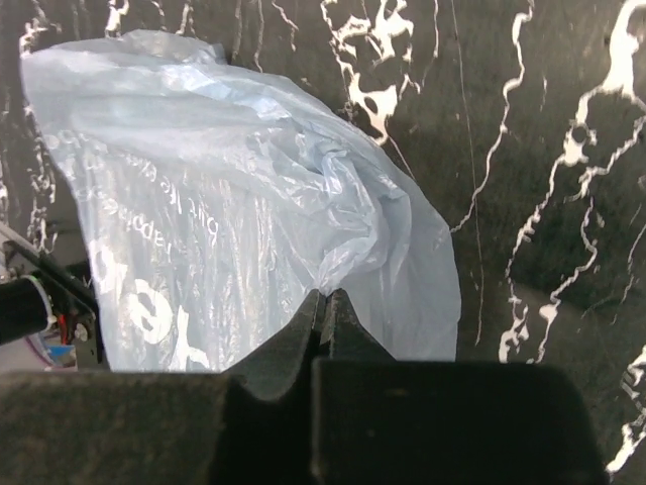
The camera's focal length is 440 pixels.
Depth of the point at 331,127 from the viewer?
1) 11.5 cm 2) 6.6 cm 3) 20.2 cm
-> 3)
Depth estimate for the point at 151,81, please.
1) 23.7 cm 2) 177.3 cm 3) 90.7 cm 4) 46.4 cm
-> 1)
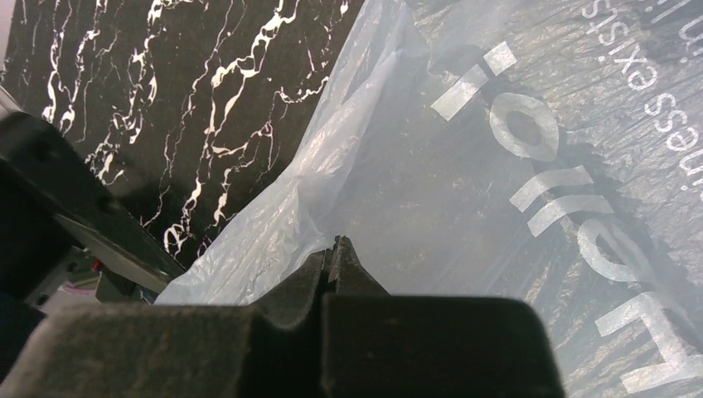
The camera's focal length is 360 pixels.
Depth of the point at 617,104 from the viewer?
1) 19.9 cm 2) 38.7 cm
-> 1)
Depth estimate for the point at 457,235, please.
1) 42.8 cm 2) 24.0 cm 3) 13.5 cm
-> 2)
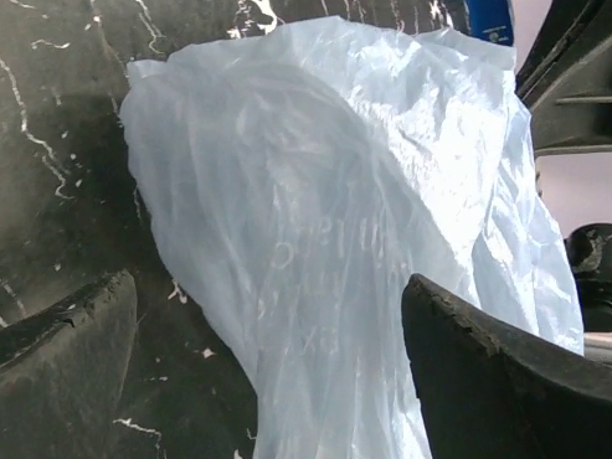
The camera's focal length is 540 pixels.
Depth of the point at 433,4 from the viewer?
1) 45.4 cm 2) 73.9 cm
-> 1)
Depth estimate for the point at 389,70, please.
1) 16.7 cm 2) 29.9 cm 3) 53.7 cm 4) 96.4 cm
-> 1)
